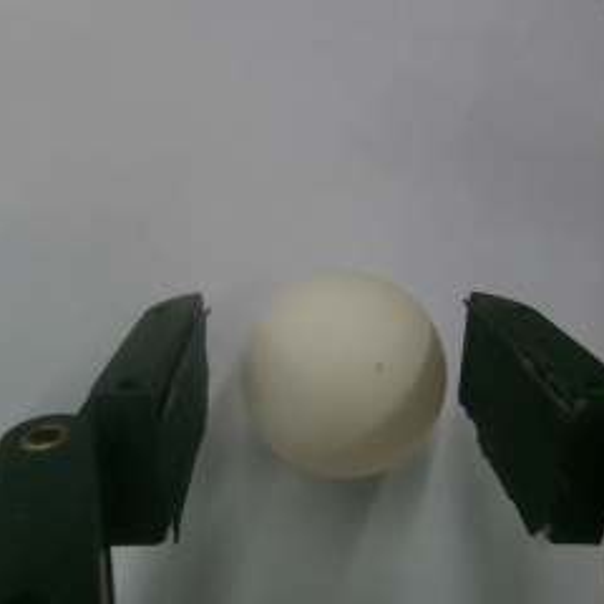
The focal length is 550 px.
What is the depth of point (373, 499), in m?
0.114
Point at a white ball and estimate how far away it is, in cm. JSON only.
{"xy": [343, 371], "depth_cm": 7.8}
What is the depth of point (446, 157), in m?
0.188
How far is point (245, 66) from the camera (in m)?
0.211
